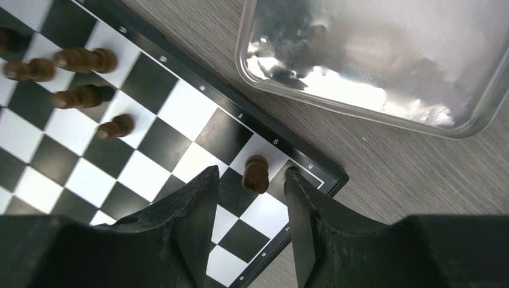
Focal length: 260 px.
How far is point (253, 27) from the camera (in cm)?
18.0
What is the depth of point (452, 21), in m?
0.172
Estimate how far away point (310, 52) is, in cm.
18.3
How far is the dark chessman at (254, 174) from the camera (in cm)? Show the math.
Physical size ~ 1.6 cm
Opposite edges: (243, 174), (268, 174)
Apparent size = 268 - 243 = 25 px
Distance = focal length * physical size / apparent size = 260 * 1.6 / 25 = 16.6 cm
